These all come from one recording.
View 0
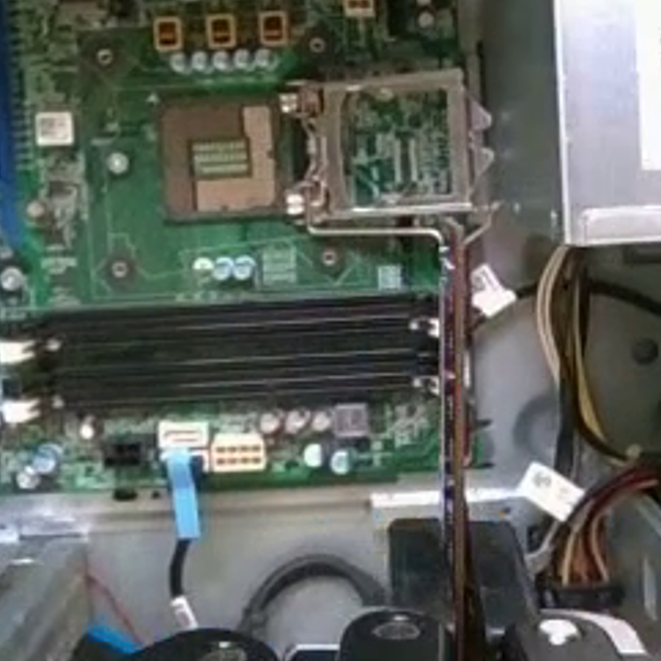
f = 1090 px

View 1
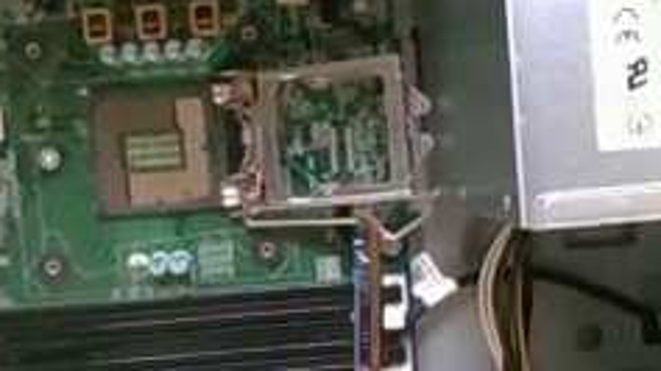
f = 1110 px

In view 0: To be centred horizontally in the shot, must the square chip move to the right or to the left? right
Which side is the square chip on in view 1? left
